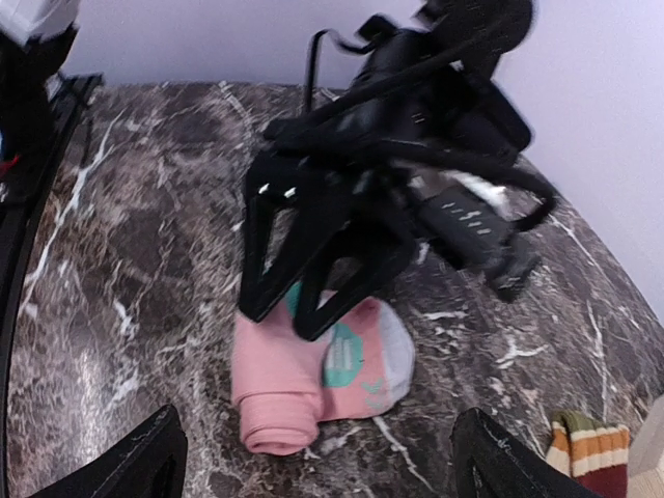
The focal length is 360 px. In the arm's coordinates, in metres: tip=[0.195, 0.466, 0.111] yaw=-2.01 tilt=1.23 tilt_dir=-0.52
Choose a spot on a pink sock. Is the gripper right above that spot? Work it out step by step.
Pink sock: at (275, 368)
Where the gripper would land: (279, 475)
Gap right in the image ≈ -0.010 m
Gap up in the image ≈ 0.049 m
Image right, in the arm's axes = (cos(yaw), sin(yaw)) = (cos(-2.01), sin(-2.01)) = (-0.425, -0.905)
Image up, in the arm's axes = (-sin(yaw), cos(yaw)) = (0.905, -0.425)
Move = gap right × image right + gap up × image up = -0.010 × (-0.425, -0.905) + 0.049 × (0.905, -0.425) = (0.049, -0.012) m
New position = tip + move = (0.195, 0.466) + (0.049, -0.012) = (0.244, 0.454) m
Distance to move = √(0.049² + (-0.012)²) = 0.050 m
Lined up (within 0.02 m)? 0.050 ≥ 0.02, so no
